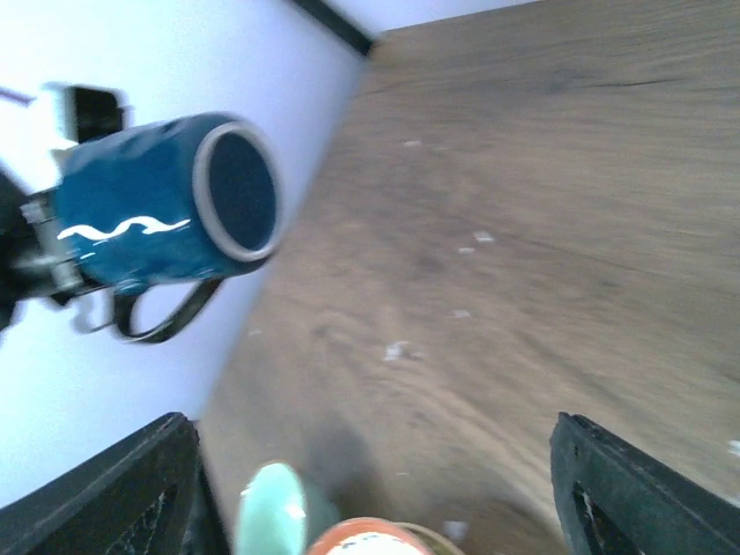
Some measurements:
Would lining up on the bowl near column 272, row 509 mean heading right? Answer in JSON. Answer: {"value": false}
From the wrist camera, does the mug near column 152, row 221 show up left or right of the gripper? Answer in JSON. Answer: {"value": "left"}
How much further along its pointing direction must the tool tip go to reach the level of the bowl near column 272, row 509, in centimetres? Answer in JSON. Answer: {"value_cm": 23.2}
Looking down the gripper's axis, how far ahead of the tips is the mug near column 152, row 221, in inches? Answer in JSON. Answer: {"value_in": 4.9}
